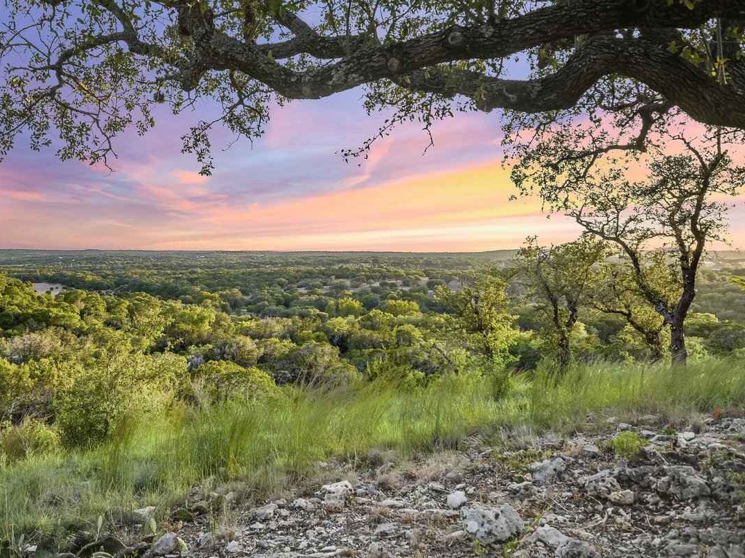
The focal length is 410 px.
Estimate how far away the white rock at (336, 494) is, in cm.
305.1
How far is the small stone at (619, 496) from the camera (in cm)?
260.7
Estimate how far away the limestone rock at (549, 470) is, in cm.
307.2
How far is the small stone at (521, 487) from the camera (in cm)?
288.9
